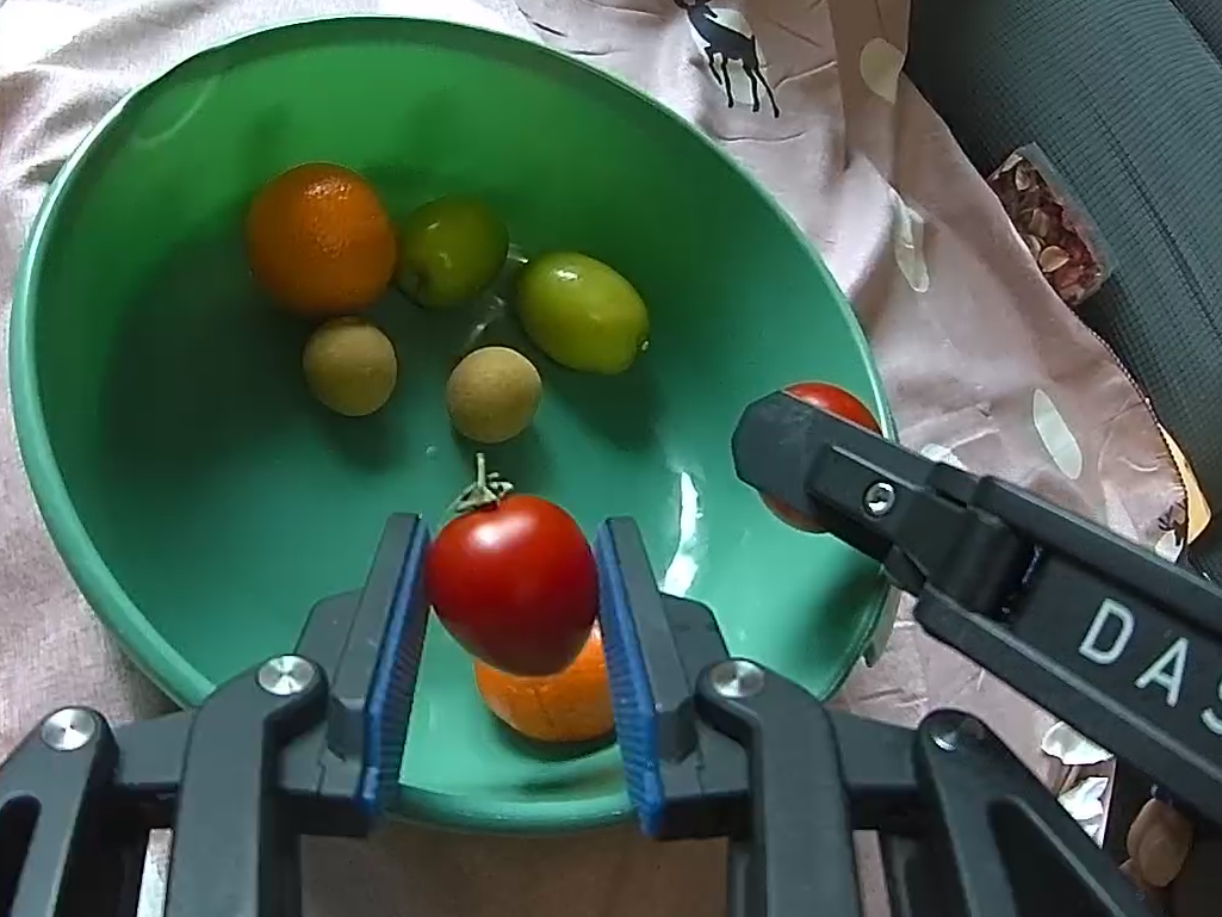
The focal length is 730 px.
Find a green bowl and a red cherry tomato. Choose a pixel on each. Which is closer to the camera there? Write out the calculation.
Green bowl: pixel (204, 499), depth ≈ 17.1 cm
Red cherry tomato: pixel (508, 574), depth ≈ 10.7 cm
Comparison: 10.7 < 17.1
Closer: red cherry tomato
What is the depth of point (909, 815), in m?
0.062
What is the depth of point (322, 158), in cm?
21.4
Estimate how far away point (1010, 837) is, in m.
0.051
